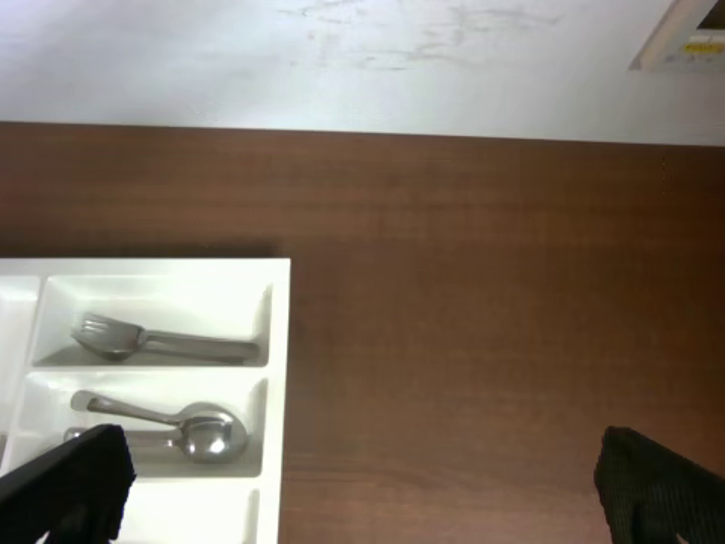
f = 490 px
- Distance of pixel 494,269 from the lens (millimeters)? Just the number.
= 579
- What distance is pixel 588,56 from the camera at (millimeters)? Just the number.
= 514
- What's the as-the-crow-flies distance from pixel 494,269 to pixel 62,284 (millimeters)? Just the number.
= 482
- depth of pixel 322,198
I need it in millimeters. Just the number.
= 609
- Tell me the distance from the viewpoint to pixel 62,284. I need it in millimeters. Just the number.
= 521
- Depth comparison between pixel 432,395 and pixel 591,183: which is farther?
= pixel 591,183
